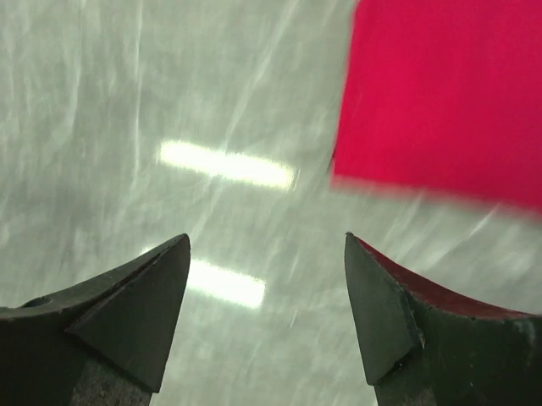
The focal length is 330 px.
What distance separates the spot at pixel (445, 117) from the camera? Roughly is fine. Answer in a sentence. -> It's roughly 316 millimetres from the lens.
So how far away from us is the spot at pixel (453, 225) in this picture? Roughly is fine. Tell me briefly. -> 328 millimetres, roughly.
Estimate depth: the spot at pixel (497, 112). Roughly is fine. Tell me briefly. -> Estimated at 304 millimetres.
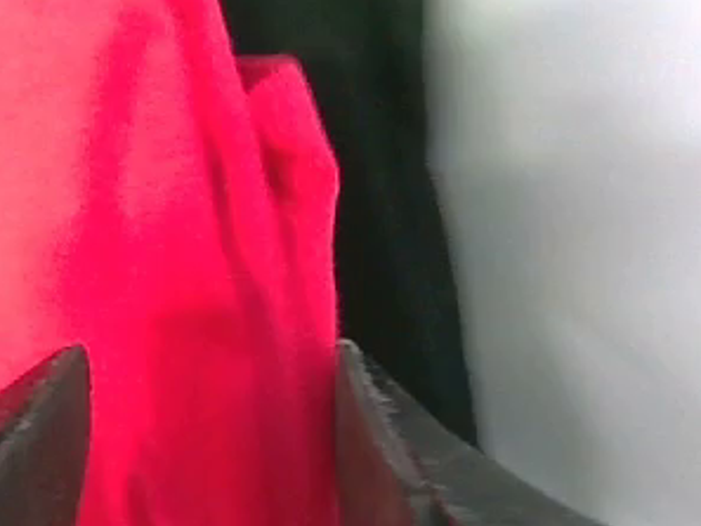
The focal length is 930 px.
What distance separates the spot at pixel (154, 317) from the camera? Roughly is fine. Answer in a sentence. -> It's roughly 162 millimetres from the lens.
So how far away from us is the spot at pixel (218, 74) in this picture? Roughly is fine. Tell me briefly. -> 168 millimetres, roughly.
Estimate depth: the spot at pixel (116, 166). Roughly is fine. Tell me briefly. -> Estimated at 165 millimetres.
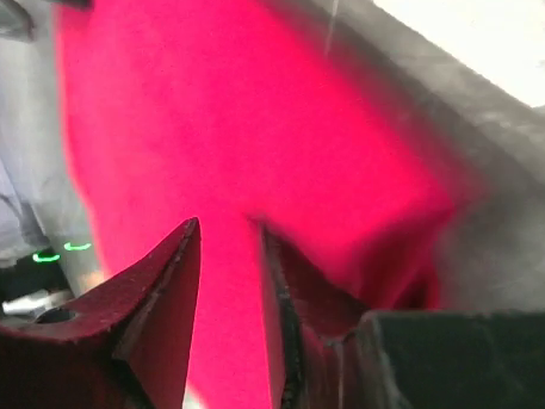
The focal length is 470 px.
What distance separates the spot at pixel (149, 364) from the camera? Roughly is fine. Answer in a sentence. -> It's roughly 79 millimetres from the lens.
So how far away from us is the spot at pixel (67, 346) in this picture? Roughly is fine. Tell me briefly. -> 45 millimetres, roughly.
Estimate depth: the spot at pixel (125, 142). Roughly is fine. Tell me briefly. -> Estimated at 225 millimetres.
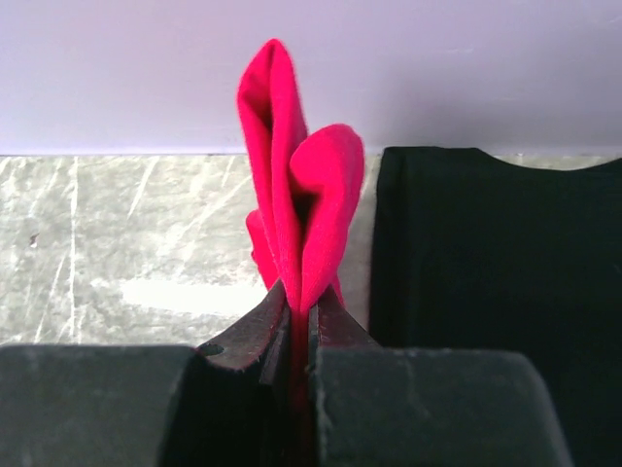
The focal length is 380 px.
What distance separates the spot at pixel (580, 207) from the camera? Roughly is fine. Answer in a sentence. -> It's roughly 282 millimetres from the lens.
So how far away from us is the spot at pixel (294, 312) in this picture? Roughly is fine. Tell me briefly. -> 101 millimetres, roughly.
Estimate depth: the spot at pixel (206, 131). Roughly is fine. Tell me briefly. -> Estimated at 322 millimetres.
